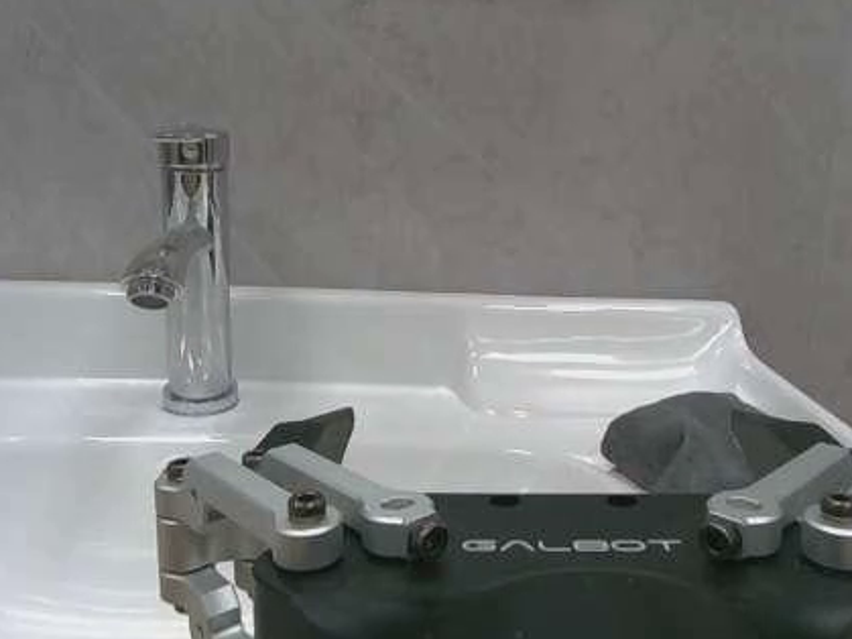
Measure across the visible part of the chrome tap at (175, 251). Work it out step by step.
True size ≈ 19.2 cm
Opposite edges: (170, 129), (182, 414)
Size in the image = √((182 - 170)² + (414 - 129)²) = 285 px
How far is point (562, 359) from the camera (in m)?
0.61
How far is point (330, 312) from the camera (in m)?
0.60
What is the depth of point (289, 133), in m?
0.59
